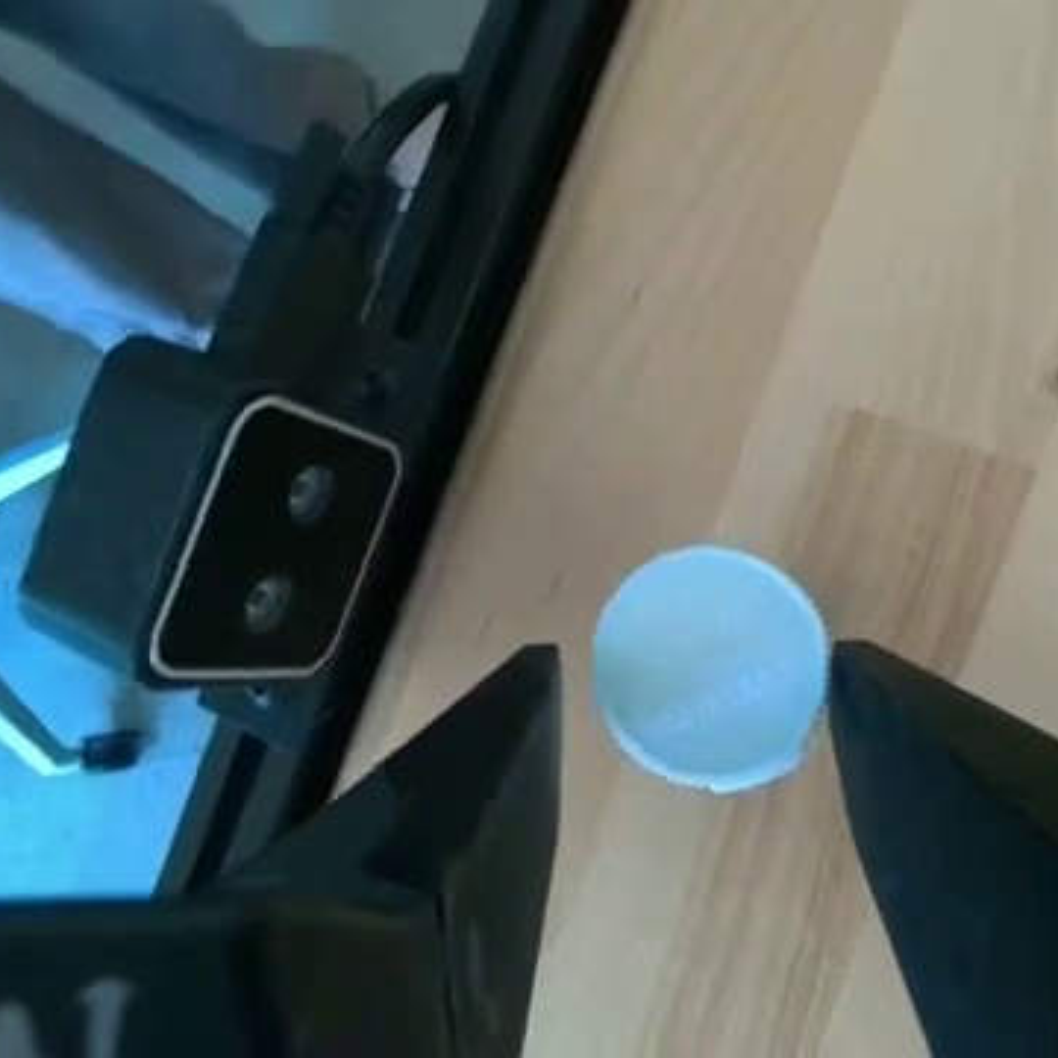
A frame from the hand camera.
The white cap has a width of 2.6cm.
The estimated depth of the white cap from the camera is 10.6cm.
